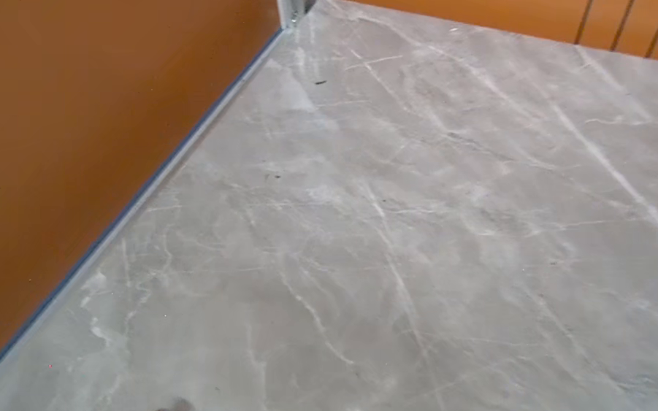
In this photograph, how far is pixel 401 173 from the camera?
1.378ft

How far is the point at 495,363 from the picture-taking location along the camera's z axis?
313mm

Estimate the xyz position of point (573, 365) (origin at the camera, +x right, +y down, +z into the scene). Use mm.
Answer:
(157, 95, 308)

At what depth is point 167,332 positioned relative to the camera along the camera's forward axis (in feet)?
1.136

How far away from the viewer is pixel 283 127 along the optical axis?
468 millimetres

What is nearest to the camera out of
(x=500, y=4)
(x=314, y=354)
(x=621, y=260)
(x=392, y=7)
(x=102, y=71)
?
(x=314, y=354)

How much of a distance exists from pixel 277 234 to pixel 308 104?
0.151 metres

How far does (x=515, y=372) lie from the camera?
30.9 cm

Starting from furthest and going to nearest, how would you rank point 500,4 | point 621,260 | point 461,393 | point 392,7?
point 392,7
point 500,4
point 621,260
point 461,393

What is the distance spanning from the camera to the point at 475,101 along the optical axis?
472 millimetres

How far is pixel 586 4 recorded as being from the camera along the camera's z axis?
50.4 centimetres

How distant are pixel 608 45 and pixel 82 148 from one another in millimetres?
533

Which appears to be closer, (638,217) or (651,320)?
(651,320)

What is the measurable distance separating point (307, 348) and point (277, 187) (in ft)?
0.463

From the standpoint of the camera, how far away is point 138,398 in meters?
0.319

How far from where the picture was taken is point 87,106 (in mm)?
388

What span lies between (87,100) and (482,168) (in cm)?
32.3

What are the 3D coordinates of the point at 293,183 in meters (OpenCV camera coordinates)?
(-0.030, -0.018, 0.423)

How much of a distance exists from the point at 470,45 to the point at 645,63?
0.583 ft

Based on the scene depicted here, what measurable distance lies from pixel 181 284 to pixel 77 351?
0.251 feet

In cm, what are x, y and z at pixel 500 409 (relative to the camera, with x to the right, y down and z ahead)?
(10.5, 11.6, 29.6)

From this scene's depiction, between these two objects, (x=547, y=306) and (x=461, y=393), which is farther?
(x=547, y=306)

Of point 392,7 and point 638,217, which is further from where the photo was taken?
point 392,7
